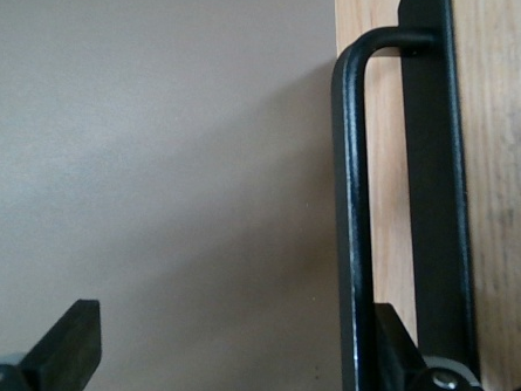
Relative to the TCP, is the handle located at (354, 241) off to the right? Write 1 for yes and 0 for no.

1

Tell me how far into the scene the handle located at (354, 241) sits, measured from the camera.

13.6 centimetres from the camera.

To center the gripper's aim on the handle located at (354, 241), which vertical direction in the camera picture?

Go up.

